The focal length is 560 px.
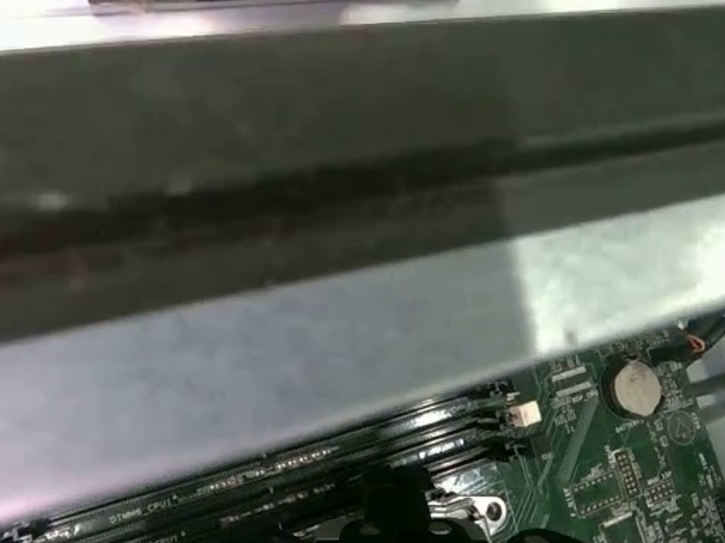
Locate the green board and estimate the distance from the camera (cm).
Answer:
(615, 491), 19.5 cm

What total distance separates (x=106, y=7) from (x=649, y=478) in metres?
0.266

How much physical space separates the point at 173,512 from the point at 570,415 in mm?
134

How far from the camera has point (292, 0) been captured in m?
0.230

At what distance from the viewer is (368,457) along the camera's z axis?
16.8 cm

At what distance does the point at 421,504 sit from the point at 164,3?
0.201 metres

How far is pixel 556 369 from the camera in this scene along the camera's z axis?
0.199 meters

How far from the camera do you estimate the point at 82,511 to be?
139 millimetres

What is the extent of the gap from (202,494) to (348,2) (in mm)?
199

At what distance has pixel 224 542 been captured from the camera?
0.152 meters

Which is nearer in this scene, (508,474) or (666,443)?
(508,474)

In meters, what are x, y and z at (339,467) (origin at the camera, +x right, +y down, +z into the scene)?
(-0.007, 0.059, 0.168)

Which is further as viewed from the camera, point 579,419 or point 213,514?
point 579,419

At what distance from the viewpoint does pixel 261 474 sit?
0.162m

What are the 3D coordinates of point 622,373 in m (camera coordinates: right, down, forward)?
(0.093, 0.037, 0.199)

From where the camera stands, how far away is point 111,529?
5.81 inches

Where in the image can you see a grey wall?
(332,358)

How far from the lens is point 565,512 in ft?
0.615
